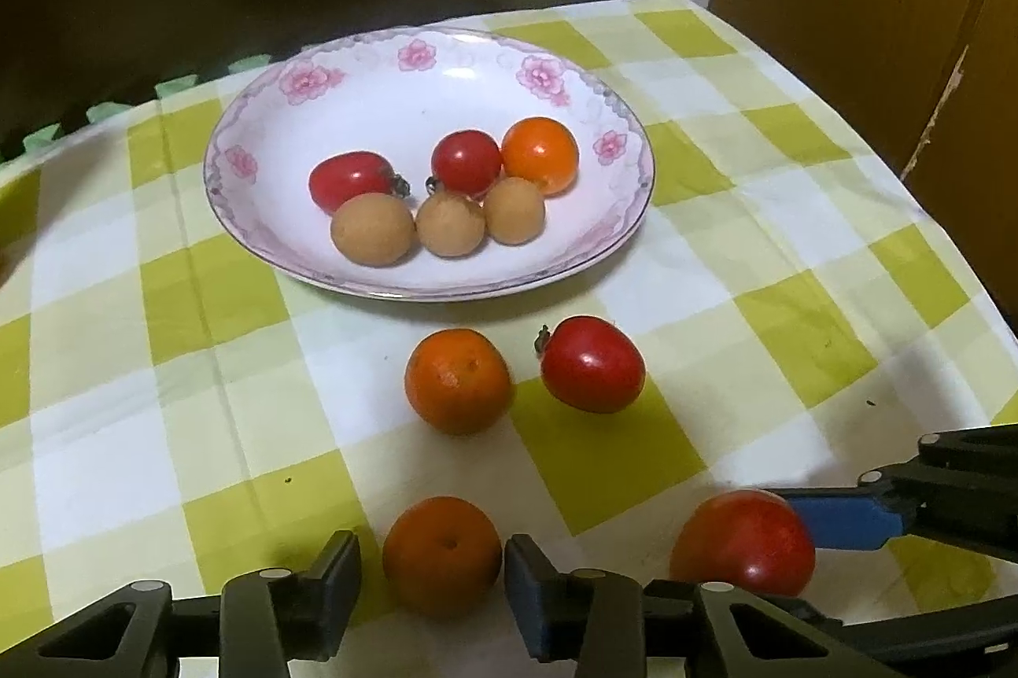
the yellow-green checked cloth at column 151, row 403 camera distance: 19 centimetres
3D distance between the yellow-green checked cloth at column 151, row 403 and the orange fruit at column 444, row 553: 12 centimetres
the orange fruit at column 444, row 553 grasp width: 3 centimetres
distant one of the orange fruit at column 444, row 553, the white floral plate at column 391, row 91: the white floral plate
